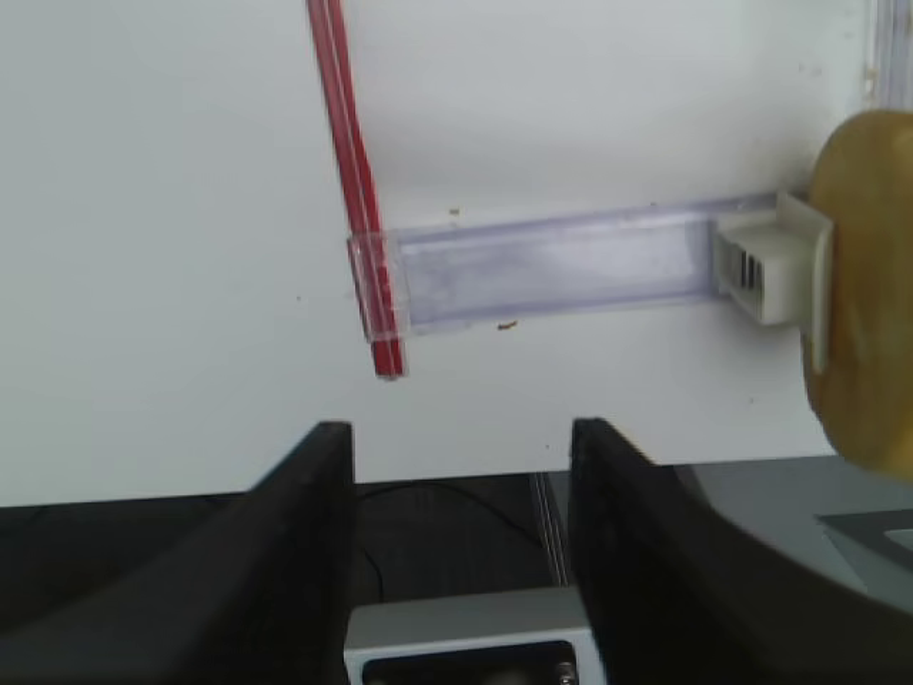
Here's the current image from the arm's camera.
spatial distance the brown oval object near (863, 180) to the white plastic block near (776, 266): 3 cm
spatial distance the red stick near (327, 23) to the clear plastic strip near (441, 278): 9 cm
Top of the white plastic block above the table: 5 cm
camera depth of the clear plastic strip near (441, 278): 24 cm
